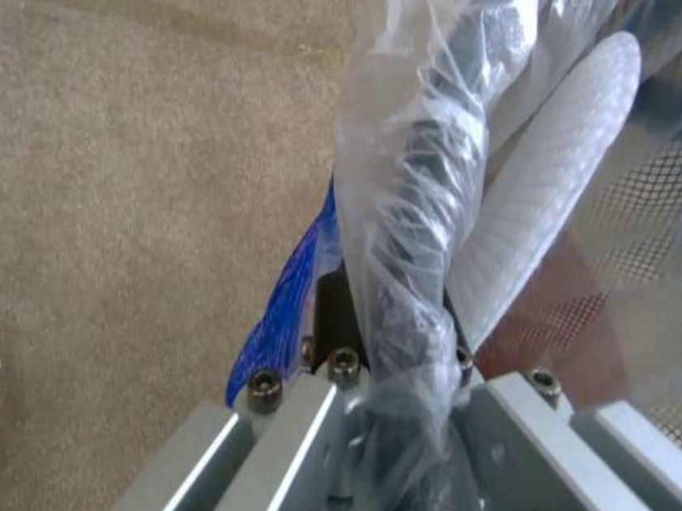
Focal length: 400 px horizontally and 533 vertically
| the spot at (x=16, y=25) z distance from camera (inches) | 18 |
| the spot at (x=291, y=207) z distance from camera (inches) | 20 |
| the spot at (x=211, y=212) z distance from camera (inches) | 19 |
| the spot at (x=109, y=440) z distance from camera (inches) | 13 |
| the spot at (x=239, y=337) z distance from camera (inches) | 17 |
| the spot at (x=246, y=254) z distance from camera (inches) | 18 |
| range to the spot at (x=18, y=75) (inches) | 17 |
